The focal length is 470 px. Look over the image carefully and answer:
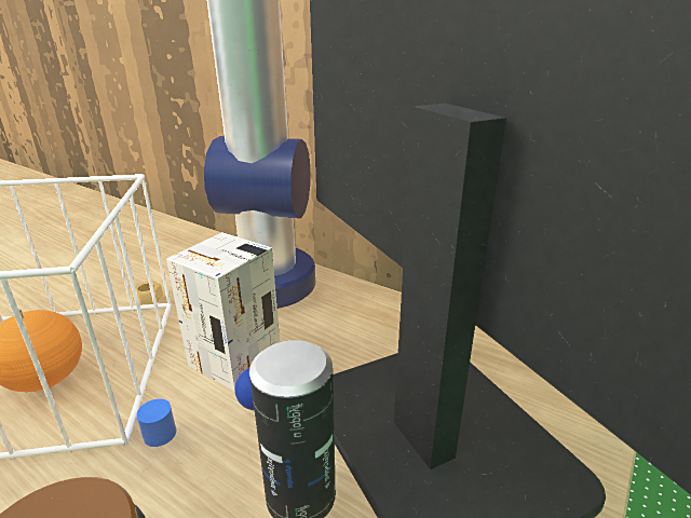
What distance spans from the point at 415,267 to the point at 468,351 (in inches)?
2.76

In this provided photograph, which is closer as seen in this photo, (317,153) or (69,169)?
(317,153)

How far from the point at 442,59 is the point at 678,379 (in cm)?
21.8

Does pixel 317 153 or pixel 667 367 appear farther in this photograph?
pixel 317 153

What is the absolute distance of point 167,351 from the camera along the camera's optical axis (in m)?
0.520

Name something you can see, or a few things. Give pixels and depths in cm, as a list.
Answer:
- can [295,428]: 28.9 cm
- cap [157,422]: 39.3 cm
- nut [146,292]: 59.8 cm
- box [225,304]: 42.0 cm

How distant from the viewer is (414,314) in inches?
13.49

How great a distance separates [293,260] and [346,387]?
8.44 inches

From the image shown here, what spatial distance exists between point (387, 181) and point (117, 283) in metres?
0.452

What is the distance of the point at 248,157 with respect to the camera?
52.5cm

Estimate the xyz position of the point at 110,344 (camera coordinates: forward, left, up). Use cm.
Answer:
(53.1, 26.7, -9.7)

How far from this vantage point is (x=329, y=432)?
0.312 metres

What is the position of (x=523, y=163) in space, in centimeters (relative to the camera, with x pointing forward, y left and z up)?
(25.5, -9.7, 5.2)

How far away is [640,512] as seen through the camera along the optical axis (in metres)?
1.184

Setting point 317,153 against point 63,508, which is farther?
point 317,153

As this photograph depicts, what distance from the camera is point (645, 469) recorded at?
1294mm

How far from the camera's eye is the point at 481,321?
1.038 ft

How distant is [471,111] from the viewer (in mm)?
273
